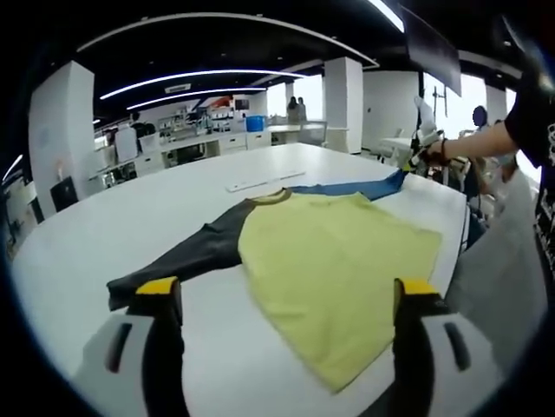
i need the depth for the white worktop at x=130, y=217
Give it in metres. Format: JSON
=> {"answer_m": 0.41}
i need the depth for the shirt at x=334, y=269
Give it in metres. Format: JSON
=> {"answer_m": 0.27}
i need the depth for the surface at x=374, y=141
Give it in metres. Format: JSON
=> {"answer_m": 4.84}
i need the depth for the surface at x=256, y=97
Give it in metres. Format: JSON
=> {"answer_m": 6.23}
